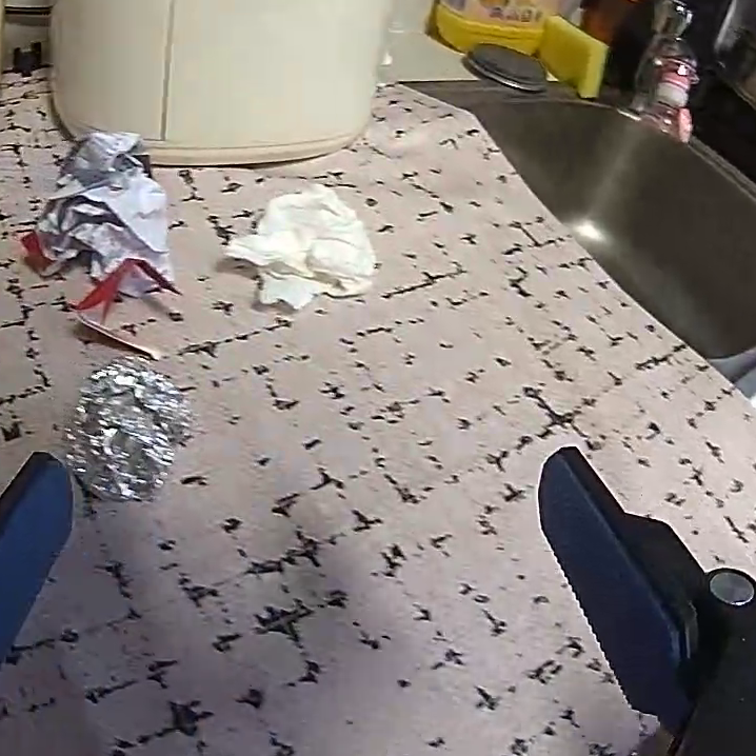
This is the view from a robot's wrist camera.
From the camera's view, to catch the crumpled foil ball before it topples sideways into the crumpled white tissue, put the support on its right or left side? right
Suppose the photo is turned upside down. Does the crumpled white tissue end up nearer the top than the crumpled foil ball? no
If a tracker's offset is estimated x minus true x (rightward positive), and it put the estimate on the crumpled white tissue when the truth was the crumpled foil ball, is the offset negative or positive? positive
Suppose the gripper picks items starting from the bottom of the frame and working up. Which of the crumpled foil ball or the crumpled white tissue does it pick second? the crumpled white tissue
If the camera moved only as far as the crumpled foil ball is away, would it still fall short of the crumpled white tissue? yes
